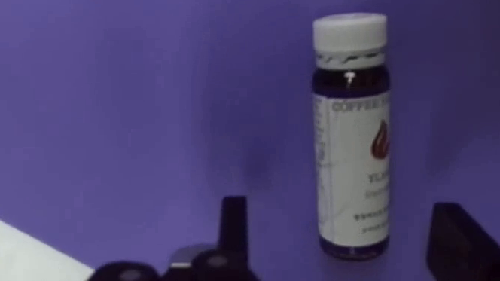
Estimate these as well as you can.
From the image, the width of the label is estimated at two centimetres.
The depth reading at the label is eighteen centimetres.
